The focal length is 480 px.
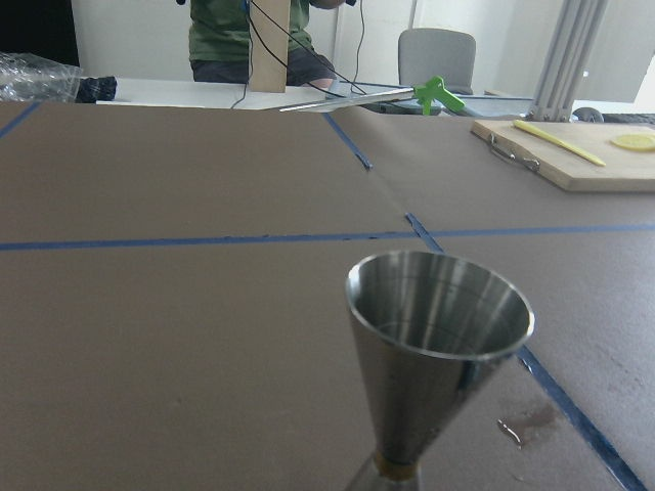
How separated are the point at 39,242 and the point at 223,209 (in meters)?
0.143

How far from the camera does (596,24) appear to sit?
0.732 meters

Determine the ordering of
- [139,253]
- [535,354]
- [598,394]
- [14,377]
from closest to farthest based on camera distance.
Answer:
[14,377] → [598,394] → [535,354] → [139,253]

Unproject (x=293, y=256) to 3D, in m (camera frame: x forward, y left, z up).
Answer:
(0.361, 0.026, -0.006)

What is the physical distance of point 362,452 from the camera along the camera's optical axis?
0.217 m

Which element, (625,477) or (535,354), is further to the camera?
(535,354)

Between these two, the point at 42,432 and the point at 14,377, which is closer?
the point at 42,432

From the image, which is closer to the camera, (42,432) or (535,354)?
(42,432)

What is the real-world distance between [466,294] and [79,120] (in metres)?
0.610

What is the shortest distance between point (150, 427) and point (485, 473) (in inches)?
6.04

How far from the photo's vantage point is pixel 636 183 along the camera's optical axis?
547 millimetres

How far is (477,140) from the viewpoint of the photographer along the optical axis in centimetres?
67.9

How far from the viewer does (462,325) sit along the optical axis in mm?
131

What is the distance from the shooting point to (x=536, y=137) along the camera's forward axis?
658 mm

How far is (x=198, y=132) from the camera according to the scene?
0.597 m

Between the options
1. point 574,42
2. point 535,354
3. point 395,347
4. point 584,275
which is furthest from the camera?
point 574,42

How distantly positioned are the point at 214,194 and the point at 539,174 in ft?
1.266

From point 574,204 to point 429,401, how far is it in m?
0.460

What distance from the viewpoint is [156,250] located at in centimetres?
35.1

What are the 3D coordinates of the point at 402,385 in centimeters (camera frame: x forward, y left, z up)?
(11.6, -1.8, -3.3)

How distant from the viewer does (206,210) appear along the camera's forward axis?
1.360 ft

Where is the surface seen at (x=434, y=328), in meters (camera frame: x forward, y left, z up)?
(0.135, -0.030, -0.023)

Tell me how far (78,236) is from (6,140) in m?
0.251
